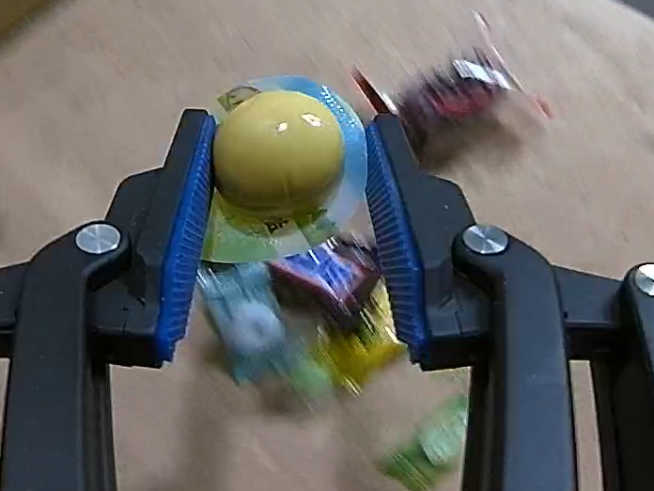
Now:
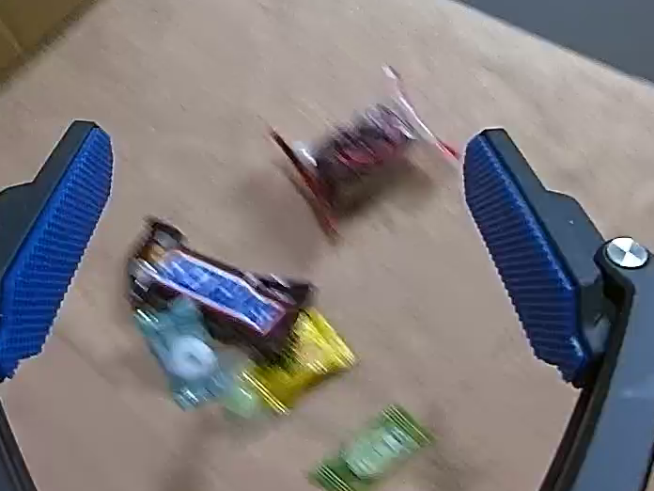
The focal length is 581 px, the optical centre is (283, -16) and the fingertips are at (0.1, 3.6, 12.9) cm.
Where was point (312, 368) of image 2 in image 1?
[391, 340]
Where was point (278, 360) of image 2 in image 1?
[355, 331]
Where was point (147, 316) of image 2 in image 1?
[209, 279]
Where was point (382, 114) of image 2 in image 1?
[478, 60]
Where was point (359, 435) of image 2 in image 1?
[436, 417]
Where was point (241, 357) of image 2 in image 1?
[312, 327]
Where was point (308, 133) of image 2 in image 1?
[390, 78]
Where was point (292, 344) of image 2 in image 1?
[371, 313]
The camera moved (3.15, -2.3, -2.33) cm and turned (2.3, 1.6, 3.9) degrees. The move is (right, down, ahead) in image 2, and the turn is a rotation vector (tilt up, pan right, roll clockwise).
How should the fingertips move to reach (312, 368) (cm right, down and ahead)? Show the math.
Match in image 1: (391, 340)
Lens distortion: too large to triangulate
Depth by eye ≈ 19.6 cm
Right of the camera ≈ 1.2 cm
Down from the camera ≈ 15.4 cm
From the fingertips = (right, down, depth) − fingertips = (1.2, 15.4, 19.6) − (0.1, 3.6, 12.9) = (1.1, 11.8, 6.7) cm
Between the fingers? no
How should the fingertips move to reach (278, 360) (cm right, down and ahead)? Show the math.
Match in image 1: (355, 331)
Lens distortion: too large to triangulate
Depth by eye ≈ 20.0 cm
Right of the camera ≈ -0.2 cm
Down from the camera ≈ 15.3 cm
From the fingertips = (right, down, depth) − fingertips = (-0.2, 15.3, 20.0) − (0.1, 3.6, 12.9) = (-0.3, 11.7, 7.1) cm
Between the fingers? no
